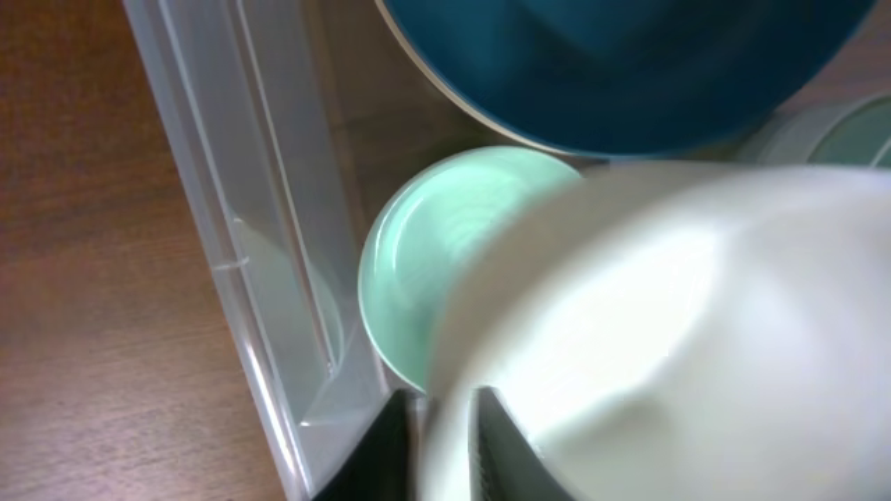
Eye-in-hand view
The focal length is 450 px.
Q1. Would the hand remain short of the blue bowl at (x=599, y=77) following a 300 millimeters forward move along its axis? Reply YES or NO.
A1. NO.

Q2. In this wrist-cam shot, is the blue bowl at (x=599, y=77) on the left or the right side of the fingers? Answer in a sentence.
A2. Aligning the TCP with the blue bowl at (x=599, y=77) requires a shift to the right.

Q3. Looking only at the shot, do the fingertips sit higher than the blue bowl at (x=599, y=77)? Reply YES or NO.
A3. NO.

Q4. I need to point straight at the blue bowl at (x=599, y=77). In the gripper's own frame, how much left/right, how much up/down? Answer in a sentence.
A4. To center the blue bowl at (x=599, y=77) on the tool axis, the gripper moves 71 millimeters to the right and 53 millimeters up.

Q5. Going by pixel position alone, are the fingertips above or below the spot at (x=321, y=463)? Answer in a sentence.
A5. In the photo, the fingertips are above the spot at (x=321, y=463).

